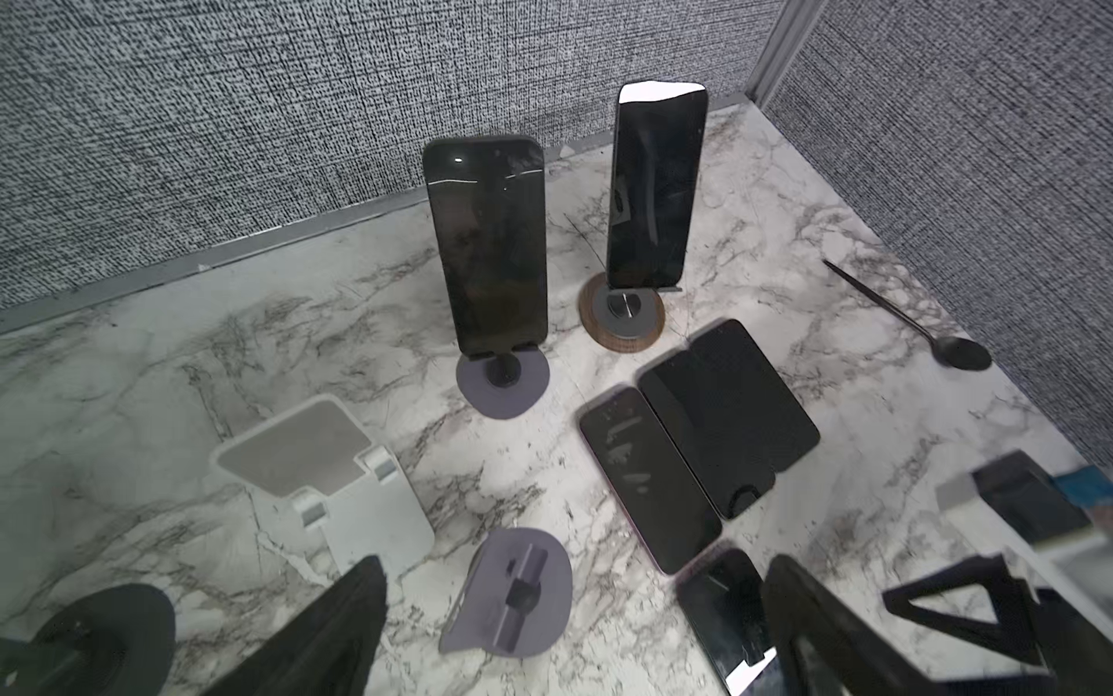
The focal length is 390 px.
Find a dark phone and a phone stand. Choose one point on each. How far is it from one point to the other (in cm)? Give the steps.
Dark phone: at (674, 520), depth ≈ 33.7 cm
Phone stand: at (620, 315), depth ≈ 40.4 cm
Difference in the image plane ≈ 17.7 cm
Depth difference = 40.4 − 33.7 = 6.7 cm
Total distance = √(difference in the image plane² + depth difference²) = √(17.7² + 6.7²) = 18.9 cm
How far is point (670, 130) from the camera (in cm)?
29.6
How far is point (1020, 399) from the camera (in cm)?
46.3
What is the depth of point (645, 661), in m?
0.300
